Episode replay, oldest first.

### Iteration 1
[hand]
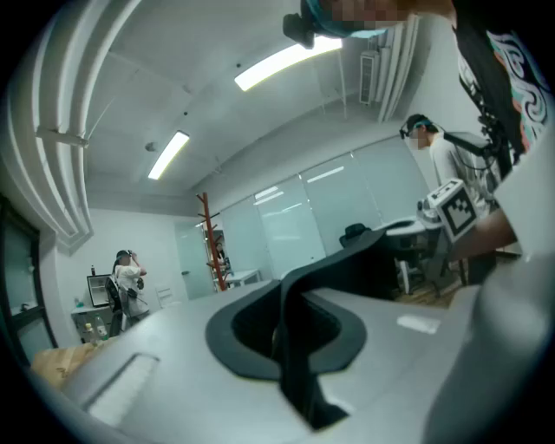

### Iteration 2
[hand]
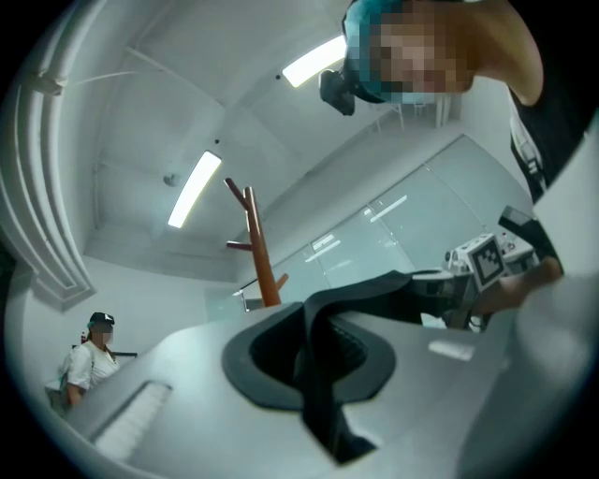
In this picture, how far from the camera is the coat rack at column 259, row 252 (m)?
0.28 m
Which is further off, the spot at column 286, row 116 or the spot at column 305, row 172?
The spot at column 305, row 172
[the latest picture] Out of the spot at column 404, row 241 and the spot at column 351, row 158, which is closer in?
The spot at column 404, row 241
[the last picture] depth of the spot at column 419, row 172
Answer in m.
1.64 m
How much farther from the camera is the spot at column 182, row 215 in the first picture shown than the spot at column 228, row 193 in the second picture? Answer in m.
0.79 m
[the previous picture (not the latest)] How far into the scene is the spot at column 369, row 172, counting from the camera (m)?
2.07 m
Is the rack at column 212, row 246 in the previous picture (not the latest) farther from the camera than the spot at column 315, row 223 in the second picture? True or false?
False
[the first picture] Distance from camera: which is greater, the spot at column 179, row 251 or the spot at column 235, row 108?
The spot at column 179, row 251
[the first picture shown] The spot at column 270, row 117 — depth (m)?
2.19 m
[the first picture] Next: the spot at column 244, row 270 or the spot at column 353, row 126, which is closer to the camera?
The spot at column 353, row 126
